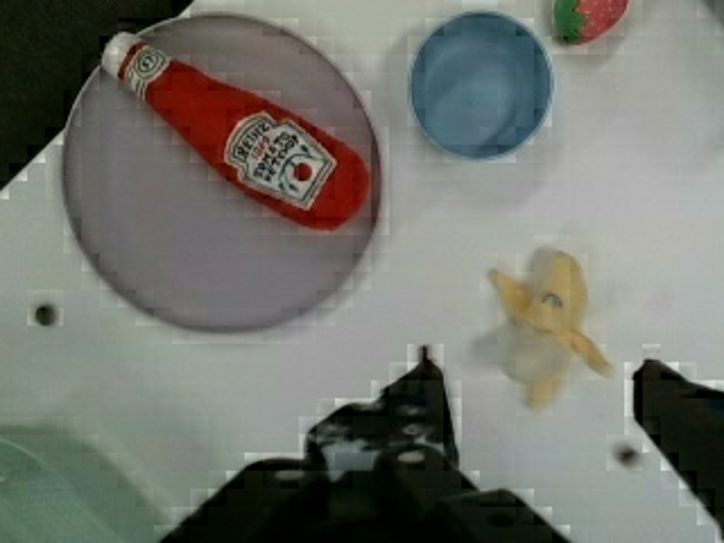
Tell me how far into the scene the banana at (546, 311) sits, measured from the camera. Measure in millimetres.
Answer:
It's 550 millimetres away.
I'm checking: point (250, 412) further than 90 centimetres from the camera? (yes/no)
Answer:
no
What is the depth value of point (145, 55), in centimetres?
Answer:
54.6 centimetres or so.
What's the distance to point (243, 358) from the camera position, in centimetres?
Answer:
Approximately 57.3 centimetres.
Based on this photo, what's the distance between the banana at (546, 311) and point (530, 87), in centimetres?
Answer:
That's roughly 17.8 centimetres.
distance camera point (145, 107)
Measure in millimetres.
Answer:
574 millimetres or so.
